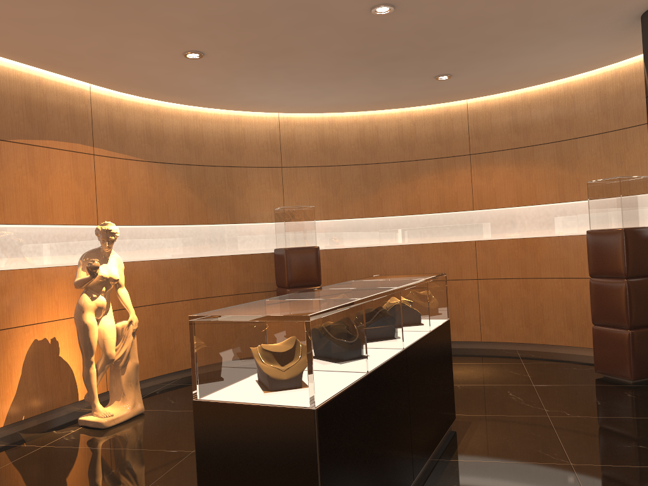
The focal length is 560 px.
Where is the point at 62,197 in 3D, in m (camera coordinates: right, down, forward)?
(-2.57, -0.45, 5.53)

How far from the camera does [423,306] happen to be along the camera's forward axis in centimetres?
380

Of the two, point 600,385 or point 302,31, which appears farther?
point 600,385

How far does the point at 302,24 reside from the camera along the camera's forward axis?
4589 mm

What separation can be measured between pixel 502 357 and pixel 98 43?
5577 millimetres

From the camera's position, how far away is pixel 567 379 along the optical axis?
570 cm

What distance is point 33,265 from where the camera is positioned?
5193 mm

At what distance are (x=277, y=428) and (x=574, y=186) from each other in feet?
18.4

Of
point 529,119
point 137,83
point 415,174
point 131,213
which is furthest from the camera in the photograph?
point 415,174

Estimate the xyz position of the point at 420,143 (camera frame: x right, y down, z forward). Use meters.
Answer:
(1.33, -1.37, 7.71)

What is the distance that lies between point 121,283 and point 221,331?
3241mm

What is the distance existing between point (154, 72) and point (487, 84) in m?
3.82

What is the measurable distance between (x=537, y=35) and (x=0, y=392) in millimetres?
5724

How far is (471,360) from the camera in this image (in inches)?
269

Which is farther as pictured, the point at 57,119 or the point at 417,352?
the point at 57,119

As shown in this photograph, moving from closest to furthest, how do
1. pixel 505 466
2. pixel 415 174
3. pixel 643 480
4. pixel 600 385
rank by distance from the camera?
pixel 643 480
pixel 505 466
pixel 600 385
pixel 415 174

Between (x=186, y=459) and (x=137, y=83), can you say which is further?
(x=137, y=83)

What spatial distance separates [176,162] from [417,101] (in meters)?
3.19

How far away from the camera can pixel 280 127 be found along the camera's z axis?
25.0 ft

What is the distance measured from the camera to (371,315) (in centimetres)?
287

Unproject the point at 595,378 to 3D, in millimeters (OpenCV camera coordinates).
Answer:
(2752, 1368, 5683)

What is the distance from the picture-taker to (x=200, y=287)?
698 cm

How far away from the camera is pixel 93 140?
5.92 m
